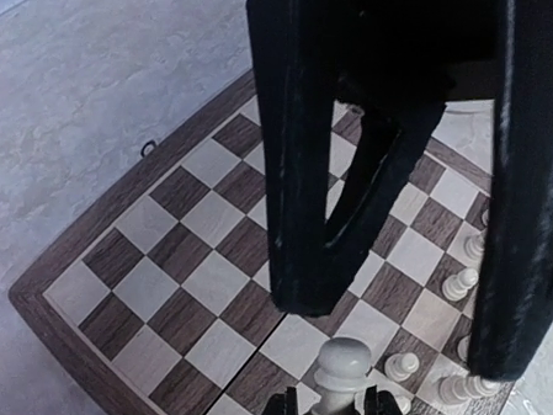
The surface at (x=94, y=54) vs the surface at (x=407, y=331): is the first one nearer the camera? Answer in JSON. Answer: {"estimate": false}
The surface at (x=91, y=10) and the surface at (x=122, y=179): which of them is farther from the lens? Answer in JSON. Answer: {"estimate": "surface at (x=91, y=10)"}
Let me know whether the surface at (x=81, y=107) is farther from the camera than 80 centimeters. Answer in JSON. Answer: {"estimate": false}
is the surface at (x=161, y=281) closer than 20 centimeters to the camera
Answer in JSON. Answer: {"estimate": false}
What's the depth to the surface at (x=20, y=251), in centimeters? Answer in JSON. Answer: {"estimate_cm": 28.0}
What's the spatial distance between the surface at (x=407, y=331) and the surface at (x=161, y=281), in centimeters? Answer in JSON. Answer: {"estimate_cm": 14.8}
